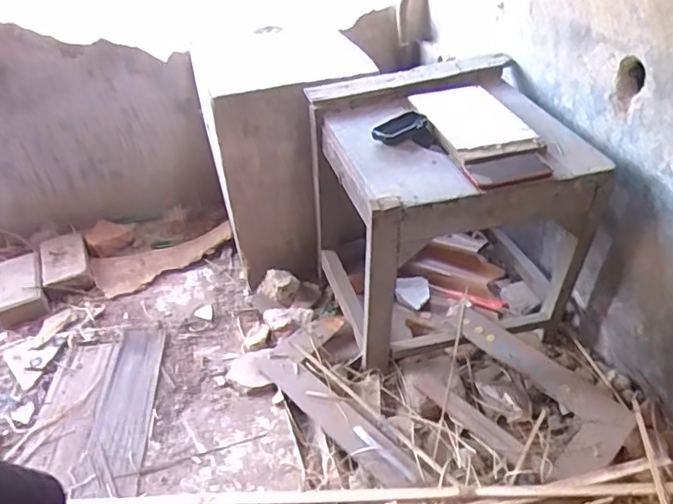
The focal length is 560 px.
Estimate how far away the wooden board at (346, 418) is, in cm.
102.3
